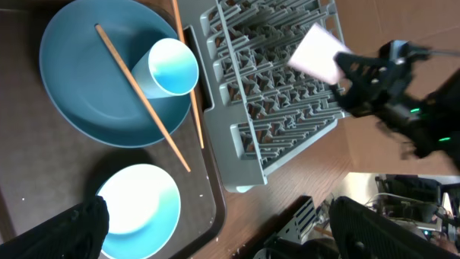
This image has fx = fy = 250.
Relative to the gripper, the black tray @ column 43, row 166 is on the left.
In the gripper's forward direction, the gap from the tips to the black tray measures 16.7 centimeters.
